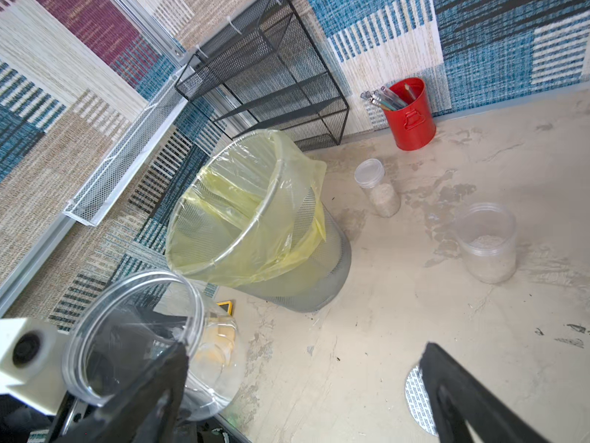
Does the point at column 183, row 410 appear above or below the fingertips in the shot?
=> below
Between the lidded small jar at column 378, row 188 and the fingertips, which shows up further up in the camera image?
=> the lidded small jar at column 378, row 188
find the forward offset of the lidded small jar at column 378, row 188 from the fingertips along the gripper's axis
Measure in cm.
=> 39 centimetres
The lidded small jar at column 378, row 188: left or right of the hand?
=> right
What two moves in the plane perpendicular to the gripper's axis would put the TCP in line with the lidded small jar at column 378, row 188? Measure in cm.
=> 14 centimetres right and 8 centimetres down
